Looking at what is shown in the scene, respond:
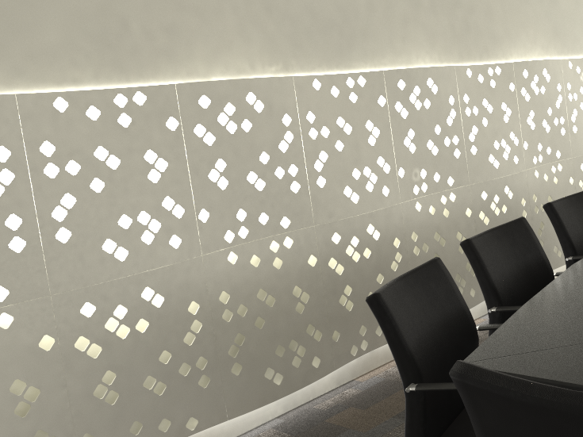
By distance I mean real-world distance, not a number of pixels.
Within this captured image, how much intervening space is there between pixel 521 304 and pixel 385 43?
5.50 ft

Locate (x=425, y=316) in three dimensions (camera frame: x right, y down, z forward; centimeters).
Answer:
(35, 25, 183)

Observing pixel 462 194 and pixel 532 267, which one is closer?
pixel 532 267

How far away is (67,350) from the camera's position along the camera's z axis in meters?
2.32

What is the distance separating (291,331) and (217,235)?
0.54 m

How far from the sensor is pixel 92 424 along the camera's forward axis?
2.38 meters

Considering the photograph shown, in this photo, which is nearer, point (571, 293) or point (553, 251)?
point (571, 293)

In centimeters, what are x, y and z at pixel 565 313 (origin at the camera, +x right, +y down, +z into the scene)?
(63, 22, 163)

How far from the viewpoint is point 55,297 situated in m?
2.29

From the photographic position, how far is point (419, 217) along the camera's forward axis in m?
3.56

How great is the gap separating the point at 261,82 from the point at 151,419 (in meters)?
1.36

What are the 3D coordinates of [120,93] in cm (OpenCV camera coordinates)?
(-60, -44, 247)

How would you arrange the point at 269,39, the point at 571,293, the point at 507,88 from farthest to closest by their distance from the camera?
1. the point at 507,88
2. the point at 269,39
3. the point at 571,293

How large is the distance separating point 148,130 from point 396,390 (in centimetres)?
154

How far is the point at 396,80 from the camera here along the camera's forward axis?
3.43 meters

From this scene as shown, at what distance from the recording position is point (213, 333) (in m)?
2.70

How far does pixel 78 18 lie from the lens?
2.42 metres

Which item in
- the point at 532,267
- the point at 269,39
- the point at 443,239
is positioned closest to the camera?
the point at 532,267

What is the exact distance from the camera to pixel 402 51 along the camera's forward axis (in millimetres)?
3572

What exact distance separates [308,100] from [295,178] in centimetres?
35

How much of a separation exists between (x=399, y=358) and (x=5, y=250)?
1.28m

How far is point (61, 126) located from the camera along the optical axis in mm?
2321

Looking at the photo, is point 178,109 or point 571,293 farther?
point 178,109
